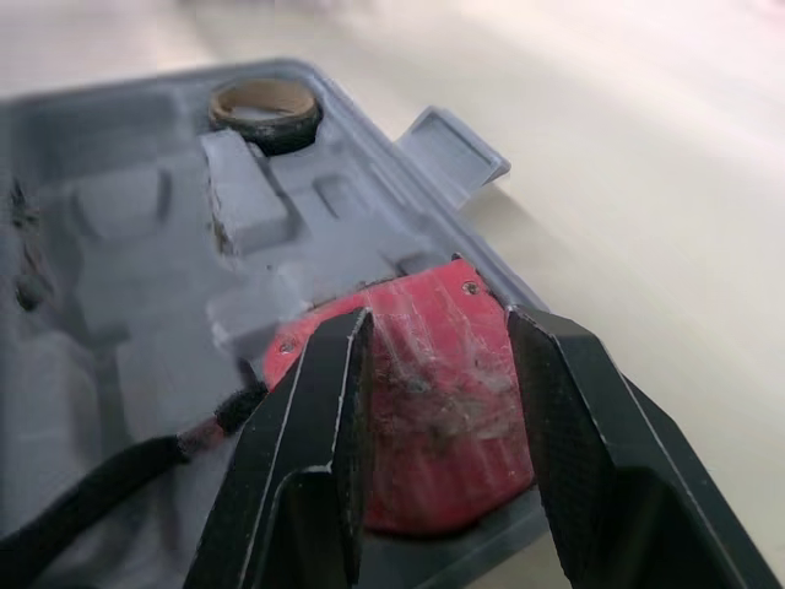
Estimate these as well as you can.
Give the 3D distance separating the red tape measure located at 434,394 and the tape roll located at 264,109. My estimate is 13.1 centimeters.
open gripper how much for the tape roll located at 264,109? About 3.8 centimeters across.
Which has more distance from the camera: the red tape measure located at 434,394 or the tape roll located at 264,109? The tape roll, it's more distant.
